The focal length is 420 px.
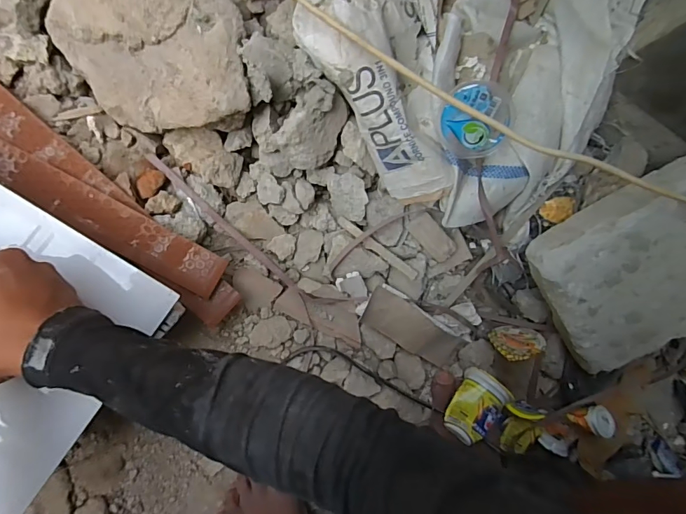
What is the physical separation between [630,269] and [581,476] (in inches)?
13.65

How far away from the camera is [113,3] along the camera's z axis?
0.404 m

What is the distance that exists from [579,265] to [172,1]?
0.516 meters

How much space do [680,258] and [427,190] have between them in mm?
309

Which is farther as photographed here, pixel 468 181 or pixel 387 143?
pixel 468 181

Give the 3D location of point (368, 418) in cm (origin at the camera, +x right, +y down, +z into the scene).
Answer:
(1.9, 11.8, 30.4)

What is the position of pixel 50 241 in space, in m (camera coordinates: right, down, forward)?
(-0.279, -0.015, 0.408)

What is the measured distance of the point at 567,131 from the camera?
1.613 ft

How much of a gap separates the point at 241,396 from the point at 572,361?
0.503 metres

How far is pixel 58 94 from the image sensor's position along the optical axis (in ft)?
1.544

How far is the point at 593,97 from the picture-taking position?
0.475m

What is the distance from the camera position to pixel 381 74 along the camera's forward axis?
41.3 centimetres

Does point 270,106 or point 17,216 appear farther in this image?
point 270,106

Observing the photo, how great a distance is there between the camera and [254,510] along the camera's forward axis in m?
0.510

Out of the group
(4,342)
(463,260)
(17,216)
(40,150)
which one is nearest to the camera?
(4,342)

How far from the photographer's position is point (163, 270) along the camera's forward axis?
1.559 feet

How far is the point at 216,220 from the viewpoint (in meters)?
0.508

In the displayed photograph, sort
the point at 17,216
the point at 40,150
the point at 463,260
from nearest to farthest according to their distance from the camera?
the point at 17,216, the point at 40,150, the point at 463,260

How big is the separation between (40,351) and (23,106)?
32.1 cm

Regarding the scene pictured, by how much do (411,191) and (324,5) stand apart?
0.216 metres

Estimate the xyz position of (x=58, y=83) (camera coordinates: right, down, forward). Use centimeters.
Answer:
(-31.1, -19.0, 46.6)

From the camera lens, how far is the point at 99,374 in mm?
289
